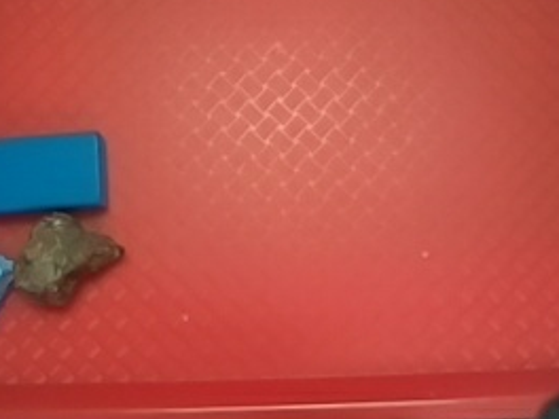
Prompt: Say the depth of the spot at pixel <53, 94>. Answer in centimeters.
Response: 30.0 cm

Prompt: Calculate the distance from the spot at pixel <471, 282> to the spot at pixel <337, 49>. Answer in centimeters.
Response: 11.5 cm

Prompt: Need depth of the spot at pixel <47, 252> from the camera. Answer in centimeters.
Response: 27.5 cm

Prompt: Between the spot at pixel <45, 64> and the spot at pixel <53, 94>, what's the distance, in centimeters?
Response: 1.4 cm

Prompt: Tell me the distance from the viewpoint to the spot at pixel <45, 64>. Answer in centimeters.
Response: 30.2 cm

